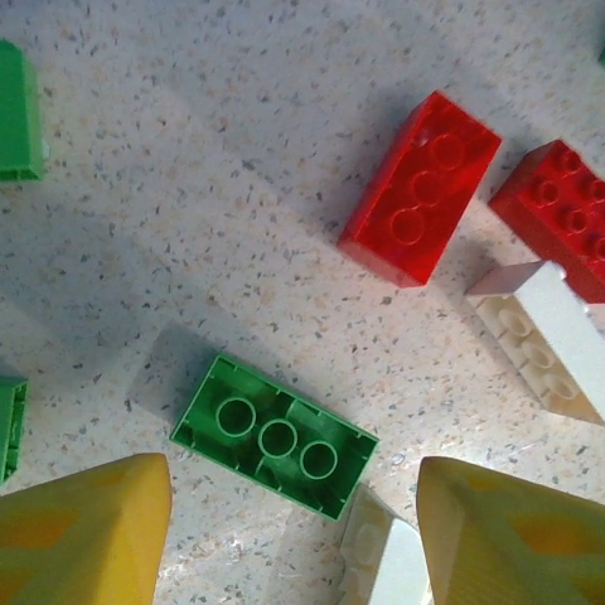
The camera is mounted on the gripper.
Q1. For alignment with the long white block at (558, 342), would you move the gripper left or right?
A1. right

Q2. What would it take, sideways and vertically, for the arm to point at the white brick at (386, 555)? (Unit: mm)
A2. 31 right, 72 down

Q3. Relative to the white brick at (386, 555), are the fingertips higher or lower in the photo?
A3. higher

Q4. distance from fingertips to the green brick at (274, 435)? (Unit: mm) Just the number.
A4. 77

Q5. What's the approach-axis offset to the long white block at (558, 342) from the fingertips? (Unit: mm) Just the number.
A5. 82

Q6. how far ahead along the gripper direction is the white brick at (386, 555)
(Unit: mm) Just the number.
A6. 37

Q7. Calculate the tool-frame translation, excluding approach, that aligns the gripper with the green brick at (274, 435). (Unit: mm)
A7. 7 left, 45 down

